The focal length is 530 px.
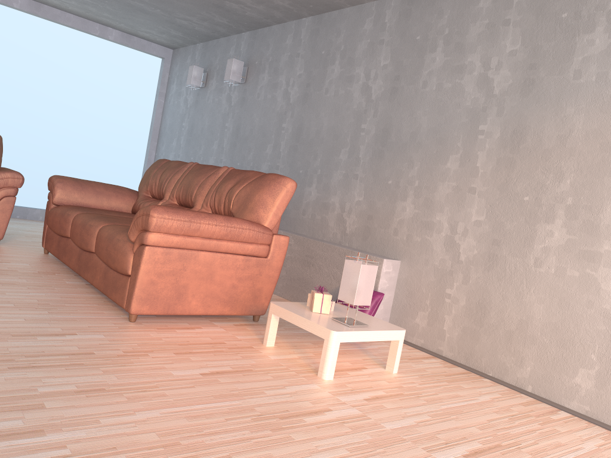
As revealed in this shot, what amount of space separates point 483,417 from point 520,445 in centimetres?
25

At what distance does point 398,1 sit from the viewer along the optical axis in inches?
156

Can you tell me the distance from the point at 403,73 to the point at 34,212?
4726 millimetres

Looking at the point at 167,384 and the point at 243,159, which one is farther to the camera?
the point at 243,159

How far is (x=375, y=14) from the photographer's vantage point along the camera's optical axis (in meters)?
4.15

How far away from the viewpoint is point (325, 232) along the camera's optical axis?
4.32 metres

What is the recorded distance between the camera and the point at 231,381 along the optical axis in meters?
2.28

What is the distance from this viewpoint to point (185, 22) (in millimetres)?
5686

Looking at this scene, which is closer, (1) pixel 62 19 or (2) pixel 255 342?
(2) pixel 255 342

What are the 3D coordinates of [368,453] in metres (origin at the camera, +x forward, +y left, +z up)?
(1.84, -0.22, -0.78)

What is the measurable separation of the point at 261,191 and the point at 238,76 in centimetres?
258

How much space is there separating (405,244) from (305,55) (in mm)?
2140

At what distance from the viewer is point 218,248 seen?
3.03 m

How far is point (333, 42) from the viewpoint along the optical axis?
14.8 feet

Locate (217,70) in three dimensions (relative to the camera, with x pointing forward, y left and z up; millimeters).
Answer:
(6024, 1002, 1803)

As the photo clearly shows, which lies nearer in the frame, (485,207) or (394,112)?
(485,207)

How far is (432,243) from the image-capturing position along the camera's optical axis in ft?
11.5

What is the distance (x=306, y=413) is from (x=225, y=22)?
4488 millimetres

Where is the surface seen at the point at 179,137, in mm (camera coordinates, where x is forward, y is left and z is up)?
(6577, 1561, 1138)

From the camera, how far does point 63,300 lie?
10.0ft

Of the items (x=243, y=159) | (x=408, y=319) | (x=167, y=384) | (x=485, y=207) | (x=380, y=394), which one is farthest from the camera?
(x=243, y=159)

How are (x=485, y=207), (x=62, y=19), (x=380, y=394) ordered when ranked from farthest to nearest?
(x=62, y=19), (x=485, y=207), (x=380, y=394)

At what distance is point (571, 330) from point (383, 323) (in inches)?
38.2
